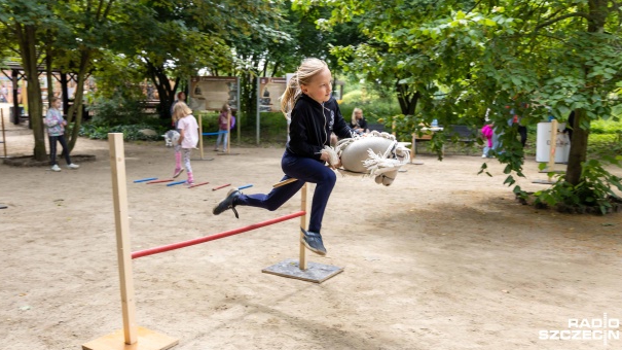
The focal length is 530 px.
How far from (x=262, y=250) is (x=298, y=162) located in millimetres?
2188

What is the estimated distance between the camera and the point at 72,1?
41.0 ft

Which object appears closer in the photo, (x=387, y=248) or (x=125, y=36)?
(x=387, y=248)

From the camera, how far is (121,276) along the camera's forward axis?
11.2 ft

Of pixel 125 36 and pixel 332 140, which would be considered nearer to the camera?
pixel 332 140

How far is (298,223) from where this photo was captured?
24.0 ft

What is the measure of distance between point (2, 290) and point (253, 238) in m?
2.82

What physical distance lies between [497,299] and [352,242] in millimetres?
2200

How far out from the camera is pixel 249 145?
64.1ft

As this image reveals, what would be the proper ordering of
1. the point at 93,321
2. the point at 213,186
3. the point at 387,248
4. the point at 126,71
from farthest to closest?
the point at 126,71
the point at 213,186
the point at 387,248
the point at 93,321

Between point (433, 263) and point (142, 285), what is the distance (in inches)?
117

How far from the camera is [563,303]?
177 inches

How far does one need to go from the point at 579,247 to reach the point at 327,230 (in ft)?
10.2

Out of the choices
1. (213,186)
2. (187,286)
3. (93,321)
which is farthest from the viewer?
(213,186)

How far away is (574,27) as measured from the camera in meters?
8.28

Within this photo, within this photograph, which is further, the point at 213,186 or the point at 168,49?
the point at 168,49

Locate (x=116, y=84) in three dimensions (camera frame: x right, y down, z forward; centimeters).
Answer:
(-705, -326, 1916)

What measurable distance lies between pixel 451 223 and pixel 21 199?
7.02m

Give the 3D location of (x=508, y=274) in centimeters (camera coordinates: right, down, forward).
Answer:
(198, 100, 532)

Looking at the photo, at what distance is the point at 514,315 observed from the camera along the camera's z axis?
13.8 feet

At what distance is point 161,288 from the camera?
183 inches

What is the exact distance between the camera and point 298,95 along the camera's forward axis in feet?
13.7

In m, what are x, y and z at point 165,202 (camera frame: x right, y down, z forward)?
(-2.41, 0.45, 8.71)
